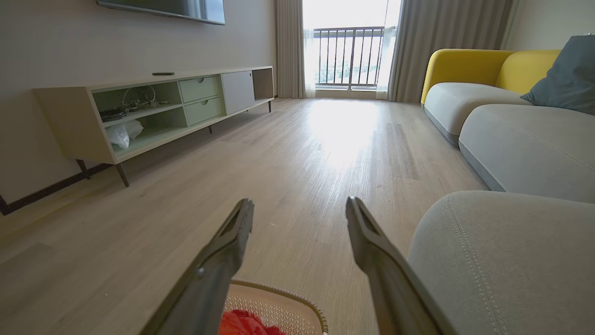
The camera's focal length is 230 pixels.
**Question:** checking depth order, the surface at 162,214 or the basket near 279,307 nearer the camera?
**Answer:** The basket near 279,307.

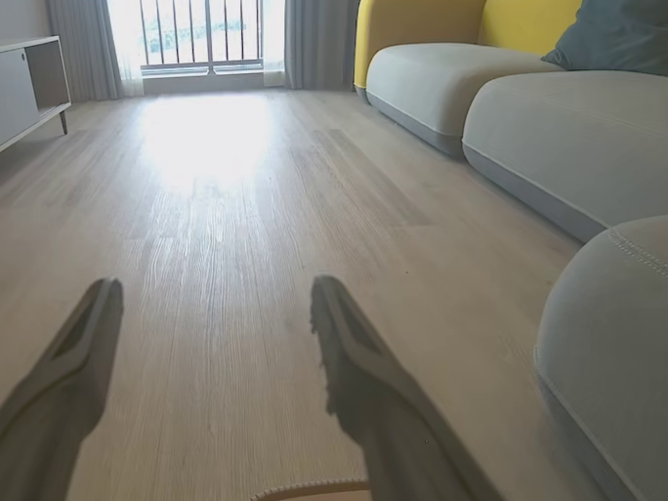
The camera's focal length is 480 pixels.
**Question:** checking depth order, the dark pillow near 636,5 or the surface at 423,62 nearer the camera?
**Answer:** The dark pillow near 636,5.

